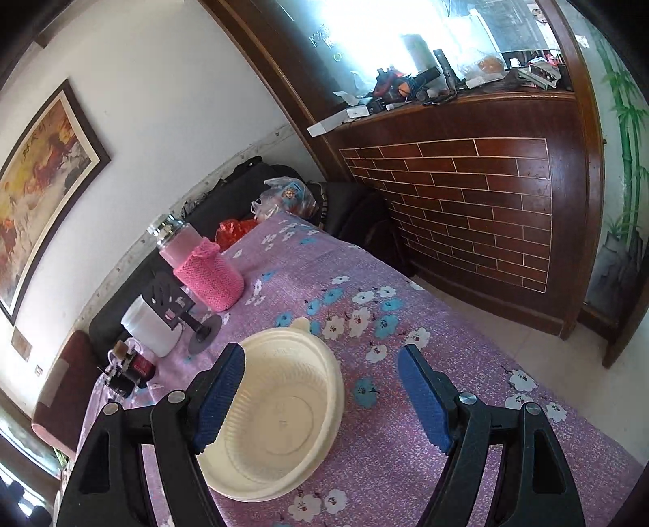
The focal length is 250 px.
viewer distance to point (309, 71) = 38 inches.
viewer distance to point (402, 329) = 7 inches.
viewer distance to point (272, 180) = 45 inches.
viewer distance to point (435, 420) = 3 inches.
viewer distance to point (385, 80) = 25 inches.
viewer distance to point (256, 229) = 24 inches.
